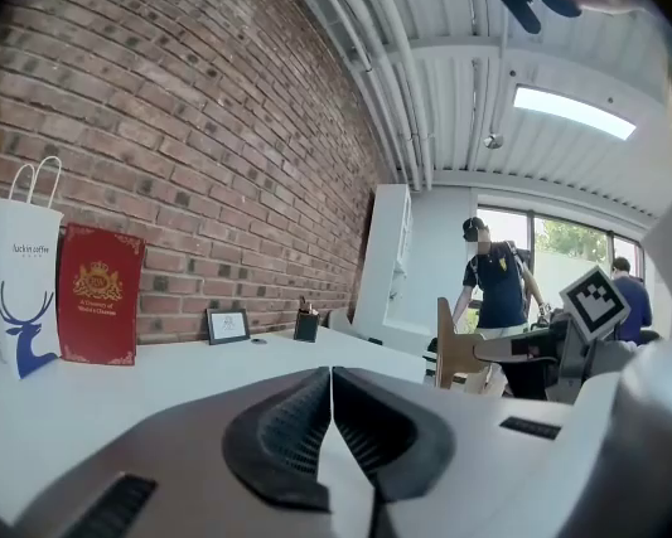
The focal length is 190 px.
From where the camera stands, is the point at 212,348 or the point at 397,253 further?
the point at 397,253

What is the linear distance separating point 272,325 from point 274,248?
1.092ft

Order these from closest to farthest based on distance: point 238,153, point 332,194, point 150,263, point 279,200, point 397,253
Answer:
point 150,263
point 238,153
point 279,200
point 332,194
point 397,253

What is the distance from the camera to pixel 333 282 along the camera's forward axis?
4.002 feet

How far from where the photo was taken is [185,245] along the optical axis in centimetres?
43.5

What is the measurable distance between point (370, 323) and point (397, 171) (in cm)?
194.3

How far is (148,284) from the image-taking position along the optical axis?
352 mm

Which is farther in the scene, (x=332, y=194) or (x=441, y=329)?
(x=332, y=194)

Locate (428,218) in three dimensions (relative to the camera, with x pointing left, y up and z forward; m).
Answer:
(-1.268, 0.700, 2.467)

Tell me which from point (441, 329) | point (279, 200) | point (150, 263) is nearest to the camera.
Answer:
point (441, 329)

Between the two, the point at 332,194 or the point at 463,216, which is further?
the point at 463,216

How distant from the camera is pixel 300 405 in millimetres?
75

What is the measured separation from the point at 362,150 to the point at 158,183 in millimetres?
1396

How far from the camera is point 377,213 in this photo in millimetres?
1517

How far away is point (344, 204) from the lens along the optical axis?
1.214 m

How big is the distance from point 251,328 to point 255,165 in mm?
605

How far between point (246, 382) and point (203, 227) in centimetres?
43.6

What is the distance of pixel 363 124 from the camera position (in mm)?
1328

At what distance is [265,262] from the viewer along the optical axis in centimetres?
70.6

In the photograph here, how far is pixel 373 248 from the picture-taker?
148.6 cm

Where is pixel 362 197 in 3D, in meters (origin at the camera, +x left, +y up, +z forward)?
(-0.212, 0.572, 1.463)

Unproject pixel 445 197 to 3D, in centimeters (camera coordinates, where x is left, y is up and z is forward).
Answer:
(-154.4, 101.8, 242.0)

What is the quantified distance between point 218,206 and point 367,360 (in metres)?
0.721
